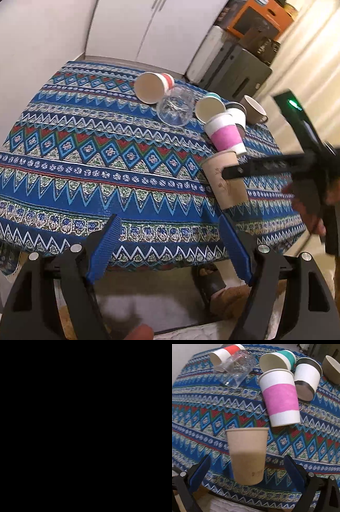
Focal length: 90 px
For this image, determine the depth of the tabletop seen at x=192, y=416.
0.202 m.
Find the real distance, not the image one, between the brown paper cup seen at x=248, y=456 and the teal-banded cup seen at x=278, y=360.
0.192 m.
Distance from the surface at x=195, y=480 to the tabletop seen at x=192, y=416?
0.205 m.
How far off is the surface at x=285, y=449 from the surface at x=193, y=411?
0.260 m.
Of the two, the teal-banded cup seen at x=278, y=360 and the surface at x=221, y=393, which is closest to the camera?
The teal-banded cup seen at x=278, y=360.
I'm trying to figure out how much farther back the surface at x=193, y=411 is than the surface at x=278, y=396. Any idea?
0.068 m.
what depth is the brown paper cup seen at x=248, y=456 at
0.117 m.
Camera-to-surface at x=195, y=480 range?
0.058 m.
